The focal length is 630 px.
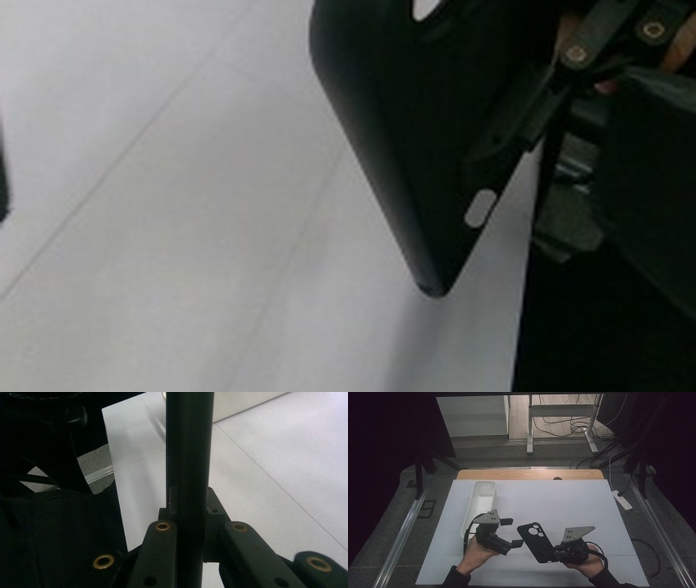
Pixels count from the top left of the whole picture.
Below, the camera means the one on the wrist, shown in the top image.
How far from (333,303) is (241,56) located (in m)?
0.16

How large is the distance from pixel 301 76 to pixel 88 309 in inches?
7.37

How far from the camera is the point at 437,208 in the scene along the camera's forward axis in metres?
0.19

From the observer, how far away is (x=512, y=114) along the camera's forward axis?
19.9 centimetres

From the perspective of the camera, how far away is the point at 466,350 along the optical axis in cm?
29.3

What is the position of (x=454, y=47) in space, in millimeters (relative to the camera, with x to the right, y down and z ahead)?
(25, -36, 154)

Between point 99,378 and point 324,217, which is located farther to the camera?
point 324,217

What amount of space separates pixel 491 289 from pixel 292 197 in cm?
10.6

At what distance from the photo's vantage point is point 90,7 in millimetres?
337

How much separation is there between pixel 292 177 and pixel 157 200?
71 mm

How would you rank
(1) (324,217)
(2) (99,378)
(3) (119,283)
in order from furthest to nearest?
(1) (324,217) → (3) (119,283) → (2) (99,378)

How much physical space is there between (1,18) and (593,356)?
0.34 metres

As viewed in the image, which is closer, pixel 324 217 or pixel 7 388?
pixel 7 388

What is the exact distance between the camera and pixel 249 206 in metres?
0.30

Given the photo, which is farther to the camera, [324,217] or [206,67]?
[206,67]

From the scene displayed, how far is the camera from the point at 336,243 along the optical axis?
302mm

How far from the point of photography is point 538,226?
35.7cm

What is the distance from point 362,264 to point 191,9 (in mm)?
188

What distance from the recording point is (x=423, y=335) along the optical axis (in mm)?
289

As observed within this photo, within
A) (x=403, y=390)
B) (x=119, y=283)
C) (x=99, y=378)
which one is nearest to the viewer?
(x=99, y=378)

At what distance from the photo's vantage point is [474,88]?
17.7 centimetres

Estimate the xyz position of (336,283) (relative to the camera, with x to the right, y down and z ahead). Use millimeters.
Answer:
(-6, 39, 288)

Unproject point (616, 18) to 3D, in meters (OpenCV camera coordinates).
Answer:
(0.080, -0.054, 0.197)
